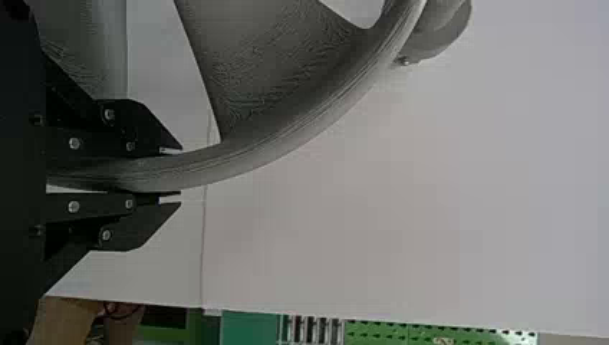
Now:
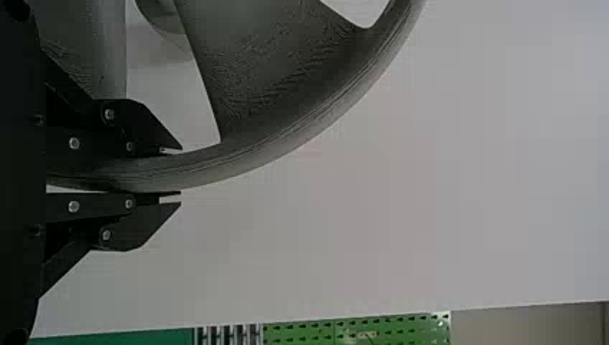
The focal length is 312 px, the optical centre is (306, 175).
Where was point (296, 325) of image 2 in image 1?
[371, 322]
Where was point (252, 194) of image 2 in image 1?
[442, 203]
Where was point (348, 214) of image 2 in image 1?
[535, 229]
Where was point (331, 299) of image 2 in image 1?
[511, 311]
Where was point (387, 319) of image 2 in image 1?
[465, 329]
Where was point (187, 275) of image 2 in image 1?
[377, 273]
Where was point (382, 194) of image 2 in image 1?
[572, 212]
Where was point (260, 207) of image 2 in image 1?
[449, 216]
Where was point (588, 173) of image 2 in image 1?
out of view
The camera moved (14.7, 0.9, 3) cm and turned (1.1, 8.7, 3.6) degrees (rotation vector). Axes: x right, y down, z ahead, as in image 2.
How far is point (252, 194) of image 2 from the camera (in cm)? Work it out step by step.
Match in image 1: (442, 203)
Lens distortion: small
Without the rotation = (442, 203) rotated by (-1.1, -8.7, -3.6) degrees = (390, 201)
Shift in x = 390 - 252 = 138 px
Pixels from centre = 390 - 306 = 84 px
Depth = (focal length * move right - pixels from centre * move ahead) / shift = (312 * 14.7 - 84 * 3) / 138 = (4586.4 - 252) / 138 = 4334.4 / 138 = 31.4 cm
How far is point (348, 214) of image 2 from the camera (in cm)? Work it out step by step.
Match in image 1: (535, 229)
Lens distortion: small
Without the rotation = (535, 229) rotated by (-1.1, -8.7, -3.6) degrees = (472, 218)
Shift in x = 472 - 348 = 124 px
Pixels from centre = 472 - 306 = 166 px
Depth = (focal length * move right - pixels from centre * move ahead) / shift = (312 * 14.7 - 166 * 3) / 124 = (4586.4 - 498) / 124 = 4088.4 / 124 = 33.0 cm
